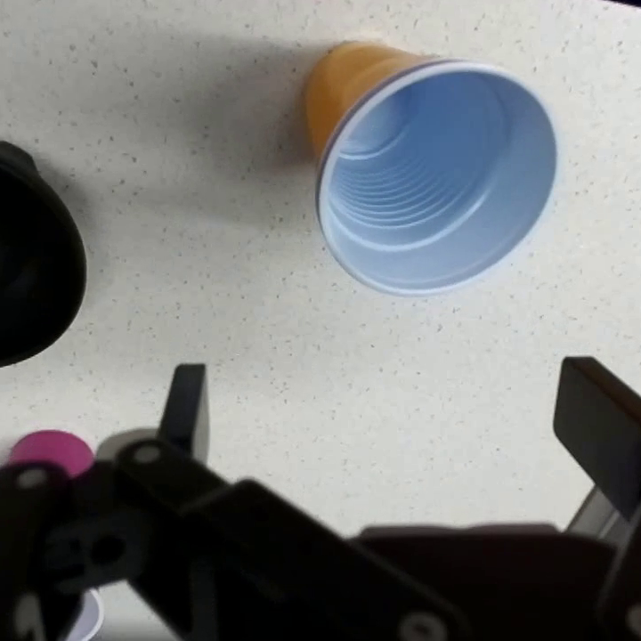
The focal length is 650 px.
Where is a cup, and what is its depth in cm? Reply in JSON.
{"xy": [430, 125], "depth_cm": 31.5}
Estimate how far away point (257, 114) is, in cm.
34.4
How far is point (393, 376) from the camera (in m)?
0.45
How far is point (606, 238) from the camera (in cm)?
41.0
